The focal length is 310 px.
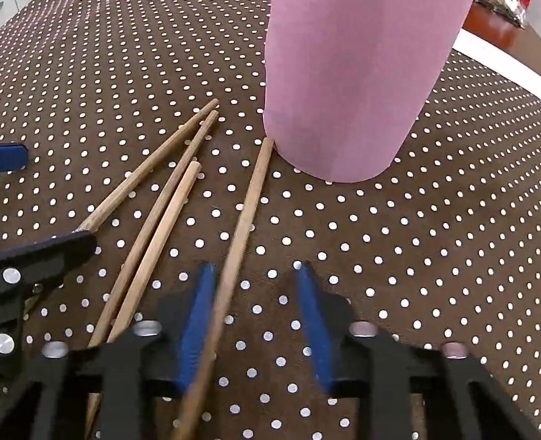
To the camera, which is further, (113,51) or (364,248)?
(113,51)

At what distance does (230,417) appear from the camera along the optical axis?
4.15 inches

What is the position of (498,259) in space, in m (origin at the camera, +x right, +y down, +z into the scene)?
(0.131, 0.025, 0.143)

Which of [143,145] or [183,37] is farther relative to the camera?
[183,37]

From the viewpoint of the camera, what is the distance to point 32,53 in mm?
203

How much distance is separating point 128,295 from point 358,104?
0.121 meters

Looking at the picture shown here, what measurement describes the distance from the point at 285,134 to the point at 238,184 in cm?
3.4

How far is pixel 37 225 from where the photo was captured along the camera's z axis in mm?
133

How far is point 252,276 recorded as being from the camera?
0.438 ft

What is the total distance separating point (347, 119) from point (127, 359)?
0.377 feet

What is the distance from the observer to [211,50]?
0.679 ft

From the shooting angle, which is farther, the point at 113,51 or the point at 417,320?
the point at 113,51

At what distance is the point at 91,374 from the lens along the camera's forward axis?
6.2 centimetres

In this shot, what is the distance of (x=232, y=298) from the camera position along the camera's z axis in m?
0.128

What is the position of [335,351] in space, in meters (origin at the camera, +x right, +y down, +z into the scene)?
(0.016, 0.033, 0.071)

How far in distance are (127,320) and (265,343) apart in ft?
0.188

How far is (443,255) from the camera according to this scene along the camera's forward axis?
5.64 inches

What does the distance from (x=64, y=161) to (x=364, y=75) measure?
16.5cm

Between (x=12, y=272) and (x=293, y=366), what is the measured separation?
114 mm

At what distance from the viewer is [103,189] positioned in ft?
0.478

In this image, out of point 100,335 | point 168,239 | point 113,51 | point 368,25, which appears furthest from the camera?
point 113,51

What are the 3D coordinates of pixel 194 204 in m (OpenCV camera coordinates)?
(-0.037, -0.007, 0.147)

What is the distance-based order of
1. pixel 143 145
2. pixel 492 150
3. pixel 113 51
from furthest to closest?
pixel 113 51, pixel 492 150, pixel 143 145
